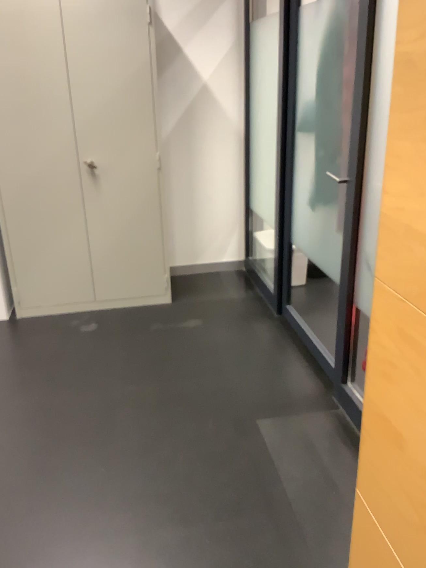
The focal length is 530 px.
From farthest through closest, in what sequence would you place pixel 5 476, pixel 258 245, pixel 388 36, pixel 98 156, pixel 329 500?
pixel 258 245 → pixel 98 156 → pixel 5 476 → pixel 329 500 → pixel 388 36

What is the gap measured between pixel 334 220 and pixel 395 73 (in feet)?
5.27

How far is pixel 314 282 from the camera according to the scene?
3688 mm

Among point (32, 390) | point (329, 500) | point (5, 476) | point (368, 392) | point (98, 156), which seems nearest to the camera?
point (368, 392)

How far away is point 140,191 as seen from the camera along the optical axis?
3250 millimetres

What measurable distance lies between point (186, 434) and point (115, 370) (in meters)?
0.66

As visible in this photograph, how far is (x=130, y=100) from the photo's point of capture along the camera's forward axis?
119 inches

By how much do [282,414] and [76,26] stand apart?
231 cm

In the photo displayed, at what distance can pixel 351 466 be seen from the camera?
80.2 inches

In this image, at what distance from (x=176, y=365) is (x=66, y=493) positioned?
0.96 m

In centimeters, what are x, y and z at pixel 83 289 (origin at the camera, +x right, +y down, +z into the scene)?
(-84, 4, 342)

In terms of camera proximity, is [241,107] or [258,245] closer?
[241,107]

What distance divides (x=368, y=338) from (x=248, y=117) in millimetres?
2988

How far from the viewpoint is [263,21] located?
349 cm

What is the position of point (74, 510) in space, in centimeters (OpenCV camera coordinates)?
(-49, 80, 187)

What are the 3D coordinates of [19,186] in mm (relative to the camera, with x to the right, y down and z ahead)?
(-1149, -582, 3112)

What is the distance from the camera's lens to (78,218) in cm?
324

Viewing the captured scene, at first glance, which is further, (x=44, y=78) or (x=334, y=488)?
(x=44, y=78)

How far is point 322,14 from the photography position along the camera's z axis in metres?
3.28

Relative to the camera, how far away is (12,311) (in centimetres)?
337

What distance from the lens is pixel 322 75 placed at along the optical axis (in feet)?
7.88

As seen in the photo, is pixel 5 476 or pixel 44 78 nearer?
pixel 5 476

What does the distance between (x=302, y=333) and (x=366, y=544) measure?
6.05 ft
